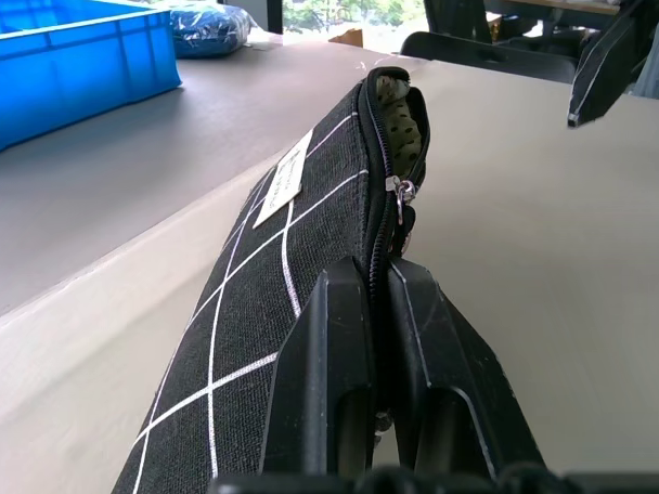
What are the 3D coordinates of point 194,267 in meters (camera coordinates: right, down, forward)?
(-0.078, 0.012, 0.250)

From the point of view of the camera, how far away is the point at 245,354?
118 mm

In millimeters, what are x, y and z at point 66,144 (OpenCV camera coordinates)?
(-234, -91, 381)

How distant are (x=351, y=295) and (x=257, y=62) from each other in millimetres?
621

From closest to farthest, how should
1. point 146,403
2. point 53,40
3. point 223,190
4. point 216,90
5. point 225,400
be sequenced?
1. point 225,400
2. point 146,403
3. point 223,190
4. point 53,40
5. point 216,90

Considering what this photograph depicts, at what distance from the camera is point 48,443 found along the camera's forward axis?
0.163 meters

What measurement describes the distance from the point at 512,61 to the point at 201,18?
0.568 meters

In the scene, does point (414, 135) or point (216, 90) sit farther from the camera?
point (216, 90)

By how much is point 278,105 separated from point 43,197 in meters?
0.250

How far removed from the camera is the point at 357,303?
7.2 cm

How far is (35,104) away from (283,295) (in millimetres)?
384

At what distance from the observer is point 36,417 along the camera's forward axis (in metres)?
0.171

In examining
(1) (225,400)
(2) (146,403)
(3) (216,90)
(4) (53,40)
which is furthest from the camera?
(3) (216,90)

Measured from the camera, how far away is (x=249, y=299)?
133mm

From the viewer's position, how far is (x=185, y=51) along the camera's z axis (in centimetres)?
60.3

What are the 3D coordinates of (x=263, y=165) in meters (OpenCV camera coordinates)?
(-0.054, -0.068, 0.356)

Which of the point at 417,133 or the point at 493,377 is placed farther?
the point at 417,133

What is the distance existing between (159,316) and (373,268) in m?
0.160

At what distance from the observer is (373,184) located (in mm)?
116

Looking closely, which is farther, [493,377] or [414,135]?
[414,135]

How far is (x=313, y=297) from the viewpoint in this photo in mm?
77

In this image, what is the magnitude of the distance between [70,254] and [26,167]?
0.470 feet

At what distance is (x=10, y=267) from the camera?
0.804 feet
